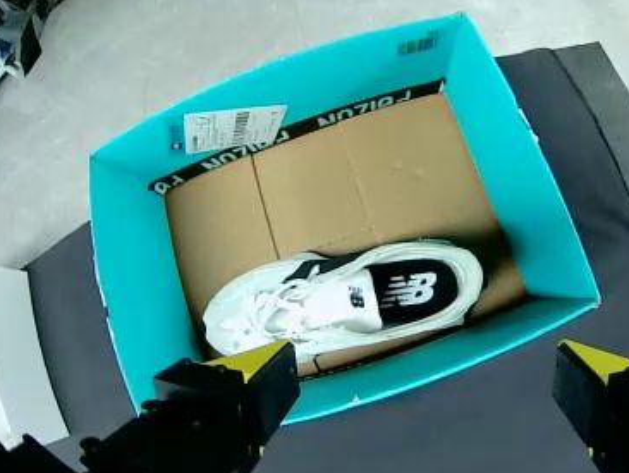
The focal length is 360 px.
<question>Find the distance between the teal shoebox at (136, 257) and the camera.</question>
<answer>That's 370 millimeters.</answer>
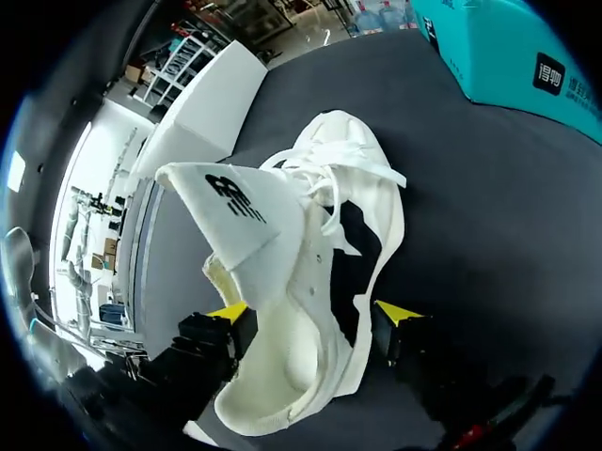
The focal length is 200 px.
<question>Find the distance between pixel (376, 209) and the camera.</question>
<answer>That's 137 millimeters.</answer>
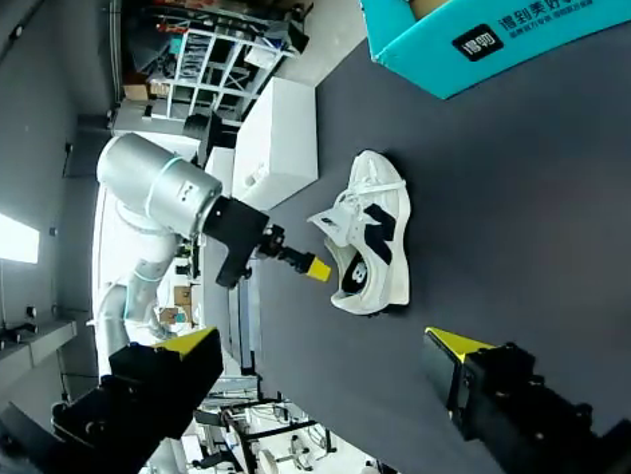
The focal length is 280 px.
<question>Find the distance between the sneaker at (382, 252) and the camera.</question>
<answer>That's 436 millimeters.</answer>
